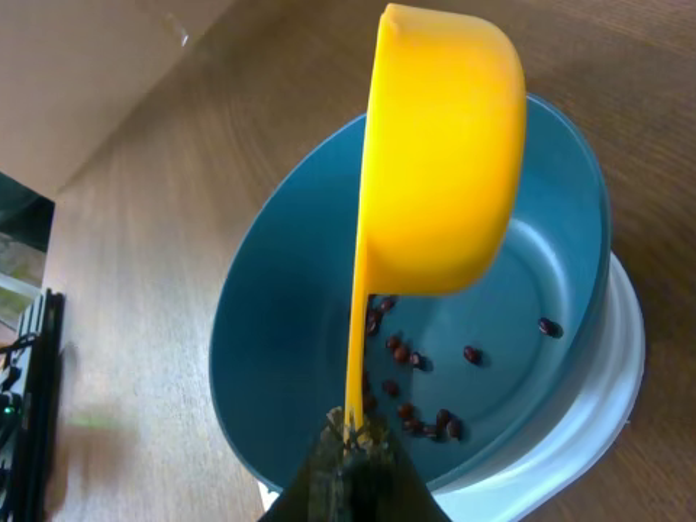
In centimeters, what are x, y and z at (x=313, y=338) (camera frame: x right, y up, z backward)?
(-1.7, -4.0, -24.6)

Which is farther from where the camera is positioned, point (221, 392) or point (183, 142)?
point (183, 142)

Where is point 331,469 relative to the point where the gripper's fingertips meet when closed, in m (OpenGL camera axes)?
(-0.005, 0.004, 0.027)

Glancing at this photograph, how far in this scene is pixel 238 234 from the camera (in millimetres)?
445

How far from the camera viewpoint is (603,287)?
122mm

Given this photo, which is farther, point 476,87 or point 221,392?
point 221,392

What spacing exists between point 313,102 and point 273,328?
315mm

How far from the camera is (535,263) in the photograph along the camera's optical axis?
0.207m

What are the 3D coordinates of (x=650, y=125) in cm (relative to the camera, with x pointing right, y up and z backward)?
(16.3, 7.3, -24.6)

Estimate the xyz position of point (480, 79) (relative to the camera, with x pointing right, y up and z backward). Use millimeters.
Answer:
(26, 36, -93)

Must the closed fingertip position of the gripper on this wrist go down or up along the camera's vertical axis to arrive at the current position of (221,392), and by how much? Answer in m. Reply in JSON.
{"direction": "down", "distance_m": 0.019}

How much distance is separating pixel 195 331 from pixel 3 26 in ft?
2.257

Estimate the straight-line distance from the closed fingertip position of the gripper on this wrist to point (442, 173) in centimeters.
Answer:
5.4

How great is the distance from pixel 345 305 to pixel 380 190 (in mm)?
170

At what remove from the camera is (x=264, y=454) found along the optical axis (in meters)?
0.172

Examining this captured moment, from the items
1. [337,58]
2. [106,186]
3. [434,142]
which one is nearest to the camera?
[434,142]

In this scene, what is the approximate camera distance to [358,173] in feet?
0.790

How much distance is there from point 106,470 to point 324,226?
303 millimetres

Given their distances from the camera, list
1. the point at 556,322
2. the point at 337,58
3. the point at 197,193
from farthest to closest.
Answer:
1. the point at 197,193
2. the point at 337,58
3. the point at 556,322

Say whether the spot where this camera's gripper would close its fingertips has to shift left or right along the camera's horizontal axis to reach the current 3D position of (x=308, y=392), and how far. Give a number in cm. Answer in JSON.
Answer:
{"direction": "left", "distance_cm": 2.2}

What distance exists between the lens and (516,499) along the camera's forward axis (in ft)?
0.596

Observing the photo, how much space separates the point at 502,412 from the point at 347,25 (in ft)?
1.536

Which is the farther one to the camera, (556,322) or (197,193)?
(197,193)

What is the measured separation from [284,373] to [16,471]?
366 millimetres

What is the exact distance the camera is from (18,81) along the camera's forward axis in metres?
0.806

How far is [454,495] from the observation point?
193 millimetres

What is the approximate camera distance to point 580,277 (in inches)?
7.18
